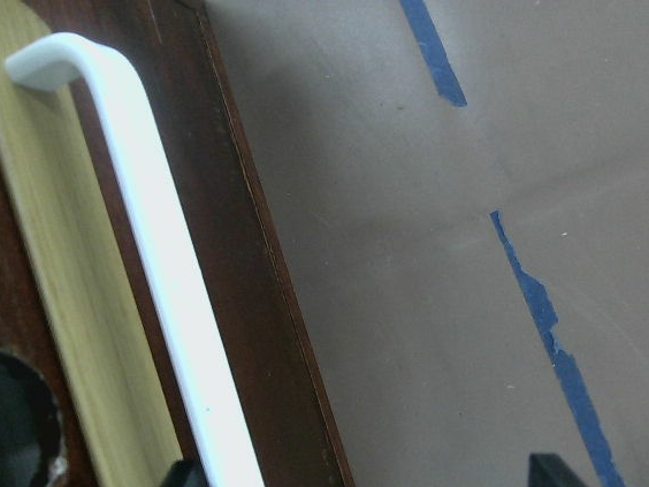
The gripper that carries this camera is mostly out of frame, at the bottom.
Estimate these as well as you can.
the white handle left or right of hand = left
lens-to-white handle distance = 0.13 m
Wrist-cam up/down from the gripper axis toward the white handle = up
